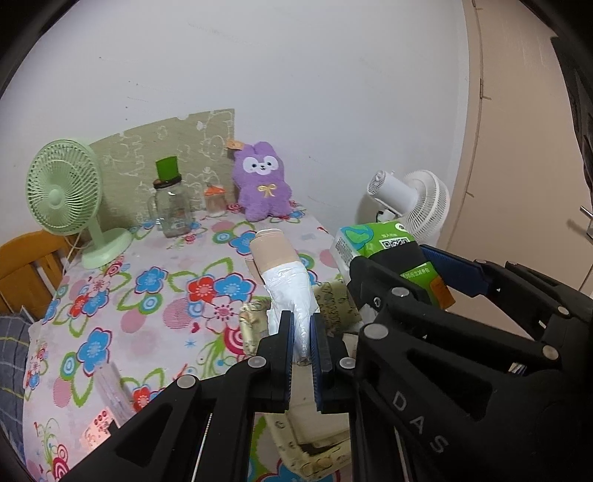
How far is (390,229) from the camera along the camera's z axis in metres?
0.138

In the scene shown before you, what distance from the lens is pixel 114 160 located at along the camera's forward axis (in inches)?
16.70

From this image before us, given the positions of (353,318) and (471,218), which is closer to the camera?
(353,318)

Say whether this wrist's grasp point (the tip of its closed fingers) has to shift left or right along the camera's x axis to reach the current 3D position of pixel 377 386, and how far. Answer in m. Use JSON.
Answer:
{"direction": "right", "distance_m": 0.022}

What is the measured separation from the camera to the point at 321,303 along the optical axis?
23.5 centimetres

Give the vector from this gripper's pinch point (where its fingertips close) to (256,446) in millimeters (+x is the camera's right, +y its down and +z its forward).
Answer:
(-43, 156, 41)

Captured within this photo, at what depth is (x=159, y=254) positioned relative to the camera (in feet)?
1.423

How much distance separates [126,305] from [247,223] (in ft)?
1.099

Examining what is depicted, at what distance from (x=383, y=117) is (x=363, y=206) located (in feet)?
1.180

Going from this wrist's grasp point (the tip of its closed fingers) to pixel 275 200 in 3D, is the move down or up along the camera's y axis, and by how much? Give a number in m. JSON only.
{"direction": "up", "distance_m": 0.178}

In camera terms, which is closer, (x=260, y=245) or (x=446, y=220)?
(x=260, y=245)

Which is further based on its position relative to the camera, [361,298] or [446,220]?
[446,220]

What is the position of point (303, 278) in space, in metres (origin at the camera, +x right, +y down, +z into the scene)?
(0.002, 0.011, 0.130)

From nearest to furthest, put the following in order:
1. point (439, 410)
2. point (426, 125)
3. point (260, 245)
point (439, 410), point (260, 245), point (426, 125)

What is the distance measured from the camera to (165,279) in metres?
0.371

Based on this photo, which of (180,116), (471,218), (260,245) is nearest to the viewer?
(260,245)

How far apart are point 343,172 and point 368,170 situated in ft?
0.364

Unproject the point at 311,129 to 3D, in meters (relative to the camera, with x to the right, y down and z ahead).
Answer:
(0.039, -0.391, 0.609)

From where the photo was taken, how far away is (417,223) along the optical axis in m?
0.635

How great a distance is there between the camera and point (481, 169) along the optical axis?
2.456ft

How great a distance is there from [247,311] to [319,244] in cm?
29.6

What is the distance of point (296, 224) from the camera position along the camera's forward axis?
1.759ft

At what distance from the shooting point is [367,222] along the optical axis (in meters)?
0.906

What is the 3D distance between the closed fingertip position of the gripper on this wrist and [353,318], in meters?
0.155

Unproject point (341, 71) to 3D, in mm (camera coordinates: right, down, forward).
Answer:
(131, -577, 516)

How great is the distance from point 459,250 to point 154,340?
4.294 feet
